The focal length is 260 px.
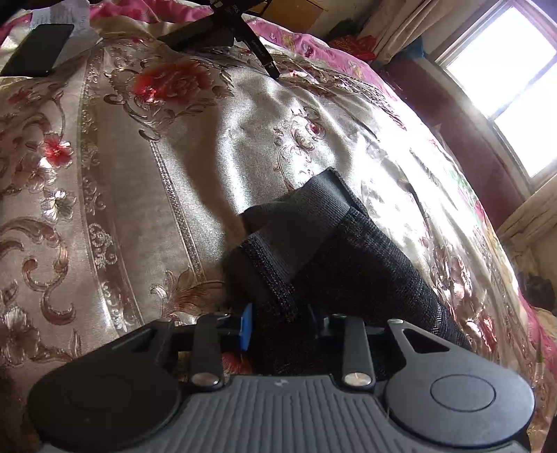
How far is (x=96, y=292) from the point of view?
0.10 meters

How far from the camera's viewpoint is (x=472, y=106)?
146.5cm

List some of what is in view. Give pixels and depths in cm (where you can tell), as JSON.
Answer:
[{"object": "window", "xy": [504, 87]}, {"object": "black tripod", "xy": [243, 35], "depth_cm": 30.7}, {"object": "dark pants", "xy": [313, 244], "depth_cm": 15.9}, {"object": "floral bedspread", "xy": [146, 181], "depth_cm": 15.1}, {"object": "ribbed waistband", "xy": [306, 212], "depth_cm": 16.8}, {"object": "dark phone", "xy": [36, 50]}]

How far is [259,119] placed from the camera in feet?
0.79

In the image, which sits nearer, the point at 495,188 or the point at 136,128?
the point at 136,128

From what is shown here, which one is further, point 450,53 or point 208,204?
point 450,53

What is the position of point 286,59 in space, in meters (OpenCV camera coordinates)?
(0.012, -0.404, 0.470)

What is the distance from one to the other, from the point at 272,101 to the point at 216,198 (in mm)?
165

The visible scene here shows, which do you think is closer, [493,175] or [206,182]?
[206,182]

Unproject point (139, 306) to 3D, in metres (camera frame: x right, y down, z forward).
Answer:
(-0.070, 0.031, 0.113)

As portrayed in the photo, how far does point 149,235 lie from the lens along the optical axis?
13.6 cm

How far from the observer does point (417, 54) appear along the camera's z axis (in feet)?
4.94

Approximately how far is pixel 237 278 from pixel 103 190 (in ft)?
0.33

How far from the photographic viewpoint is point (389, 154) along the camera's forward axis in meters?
0.36

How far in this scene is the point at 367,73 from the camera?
2.673ft

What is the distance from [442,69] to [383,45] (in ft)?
1.79

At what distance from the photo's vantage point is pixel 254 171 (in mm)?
206

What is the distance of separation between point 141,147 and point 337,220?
150 mm
